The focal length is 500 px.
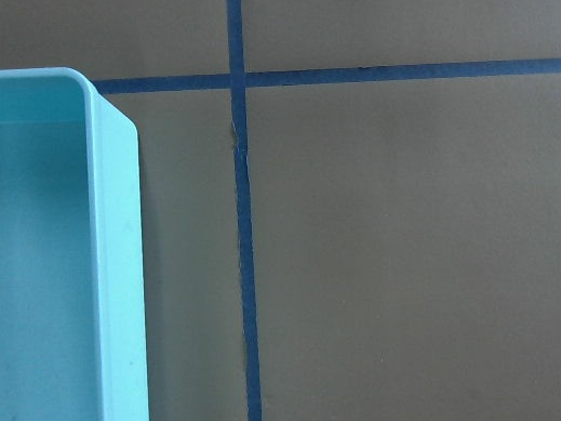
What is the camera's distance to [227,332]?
0.362m

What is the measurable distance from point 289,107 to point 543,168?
0.614ft

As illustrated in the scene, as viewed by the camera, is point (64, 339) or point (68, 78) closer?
point (68, 78)

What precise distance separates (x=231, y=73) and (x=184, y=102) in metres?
0.039

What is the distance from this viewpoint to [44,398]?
1.175ft

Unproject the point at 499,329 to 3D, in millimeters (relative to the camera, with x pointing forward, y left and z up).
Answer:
(355, -159, -86)

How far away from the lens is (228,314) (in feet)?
1.186

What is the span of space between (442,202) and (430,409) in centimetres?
15.1

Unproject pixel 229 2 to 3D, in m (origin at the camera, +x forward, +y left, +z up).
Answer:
(0.354, 0.036, 0.146)

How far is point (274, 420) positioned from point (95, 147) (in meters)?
0.230

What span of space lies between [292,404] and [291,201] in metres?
0.147

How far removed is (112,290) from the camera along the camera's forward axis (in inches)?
11.26

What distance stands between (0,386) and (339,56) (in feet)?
1.093

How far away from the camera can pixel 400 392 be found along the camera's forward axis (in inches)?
14.14

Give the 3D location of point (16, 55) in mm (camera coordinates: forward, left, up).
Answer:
(360, 185, 109)

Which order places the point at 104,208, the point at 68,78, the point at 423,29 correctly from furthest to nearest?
the point at 423,29 > the point at 104,208 > the point at 68,78

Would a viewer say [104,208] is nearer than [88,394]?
Yes

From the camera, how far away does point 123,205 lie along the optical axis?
311 millimetres

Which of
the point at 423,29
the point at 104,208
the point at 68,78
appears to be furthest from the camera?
the point at 423,29

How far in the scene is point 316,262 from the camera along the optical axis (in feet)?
1.175

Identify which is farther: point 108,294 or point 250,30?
point 250,30

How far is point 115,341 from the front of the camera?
0.285 meters

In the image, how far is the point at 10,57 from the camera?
360 mm
